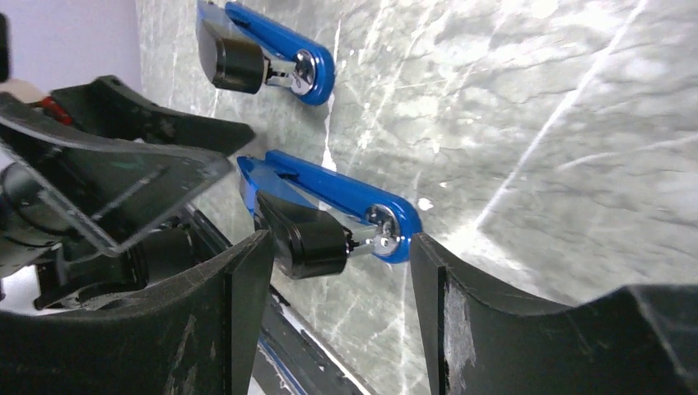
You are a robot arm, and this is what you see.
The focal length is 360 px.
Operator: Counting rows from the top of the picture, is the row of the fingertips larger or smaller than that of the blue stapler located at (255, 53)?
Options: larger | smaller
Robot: larger
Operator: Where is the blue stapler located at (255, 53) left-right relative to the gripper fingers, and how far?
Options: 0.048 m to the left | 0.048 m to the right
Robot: 0.048 m to the left
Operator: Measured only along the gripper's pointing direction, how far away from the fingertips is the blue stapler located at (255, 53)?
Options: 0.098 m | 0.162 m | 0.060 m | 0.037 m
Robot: 0.098 m
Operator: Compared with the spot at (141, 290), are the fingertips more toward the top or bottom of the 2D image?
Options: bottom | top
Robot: top
